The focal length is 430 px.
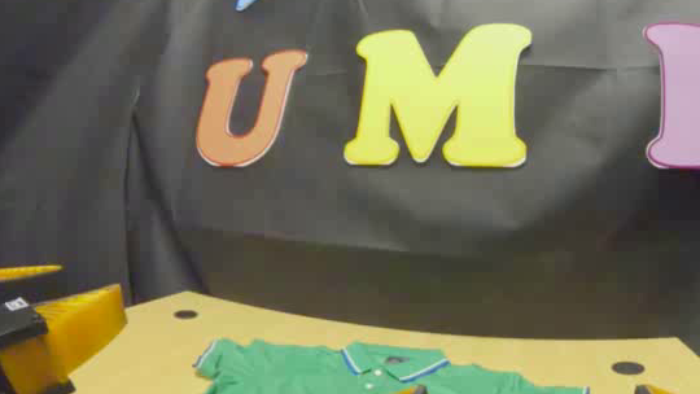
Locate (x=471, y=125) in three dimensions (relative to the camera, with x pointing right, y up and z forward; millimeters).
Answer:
(212, 148, 713)

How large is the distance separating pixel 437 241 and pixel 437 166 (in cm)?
15.3

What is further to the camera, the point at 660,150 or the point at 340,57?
the point at 340,57

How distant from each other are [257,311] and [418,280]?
0.397 meters

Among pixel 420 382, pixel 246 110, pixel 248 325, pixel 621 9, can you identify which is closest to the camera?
pixel 420 382

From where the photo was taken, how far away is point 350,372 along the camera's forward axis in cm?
57.4

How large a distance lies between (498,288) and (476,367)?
18.3 centimetres

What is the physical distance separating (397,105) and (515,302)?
47.5cm

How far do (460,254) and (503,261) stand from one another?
0.252 ft

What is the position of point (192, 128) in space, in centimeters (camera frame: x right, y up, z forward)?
(-43.9, 19.4, 103.9)

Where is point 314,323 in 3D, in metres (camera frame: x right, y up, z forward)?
(-0.090, -0.284, 0.828)

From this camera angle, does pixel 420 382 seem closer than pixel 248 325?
Yes

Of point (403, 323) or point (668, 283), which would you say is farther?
point (403, 323)

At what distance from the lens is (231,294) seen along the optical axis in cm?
96.9

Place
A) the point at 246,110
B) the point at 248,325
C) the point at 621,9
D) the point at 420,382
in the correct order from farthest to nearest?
1. the point at 246,110
2. the point at 248,325
3. the point at 621,9
4. the point at 420,382

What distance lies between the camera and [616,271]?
1.929 feet

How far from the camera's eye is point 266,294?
913mm

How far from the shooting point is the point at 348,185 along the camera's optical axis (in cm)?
81.0

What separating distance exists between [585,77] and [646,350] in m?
0.573

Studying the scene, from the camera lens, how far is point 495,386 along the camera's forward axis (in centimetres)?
49.1

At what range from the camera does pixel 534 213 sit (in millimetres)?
642

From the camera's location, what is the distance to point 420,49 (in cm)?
78.3

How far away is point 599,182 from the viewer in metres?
0.587
